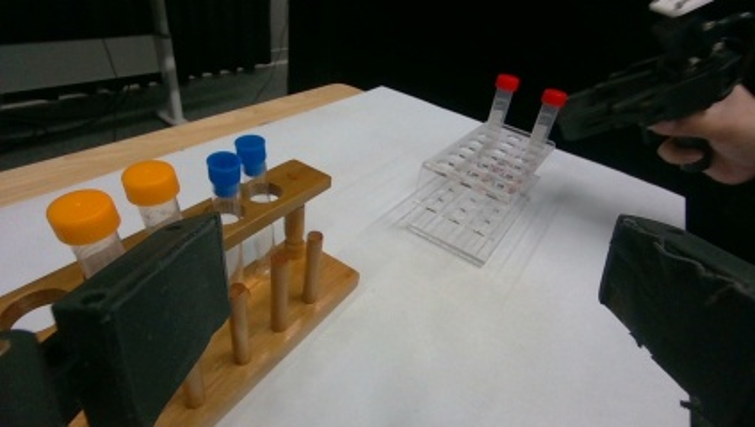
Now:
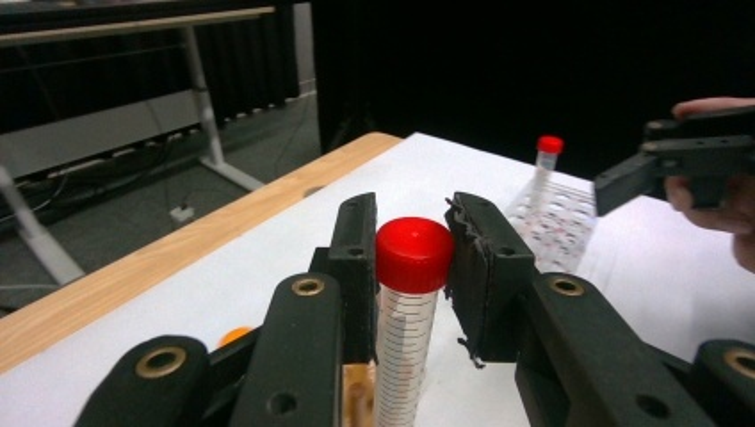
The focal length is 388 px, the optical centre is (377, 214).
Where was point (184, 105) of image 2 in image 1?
[144, 52]
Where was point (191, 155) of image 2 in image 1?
[148, 108]
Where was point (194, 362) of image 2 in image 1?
on the gripper
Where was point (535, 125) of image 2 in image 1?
hidden
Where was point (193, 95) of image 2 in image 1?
[154, 41]
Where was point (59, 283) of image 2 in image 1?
out of view
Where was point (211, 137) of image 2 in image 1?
[170, 89]
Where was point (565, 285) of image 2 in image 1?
on the gripper
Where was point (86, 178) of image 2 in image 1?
[25, 118]
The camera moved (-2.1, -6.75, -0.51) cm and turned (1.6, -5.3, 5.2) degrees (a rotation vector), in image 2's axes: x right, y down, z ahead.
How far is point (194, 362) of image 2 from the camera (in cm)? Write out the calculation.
Match in image 1: it moves with the camera, so can't triangulate
Depth by eye ~ 5.6 cm
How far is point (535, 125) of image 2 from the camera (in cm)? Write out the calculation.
Match in image 1: hidden, so can't triangulate
Depth by eye ~ 101.8 cm
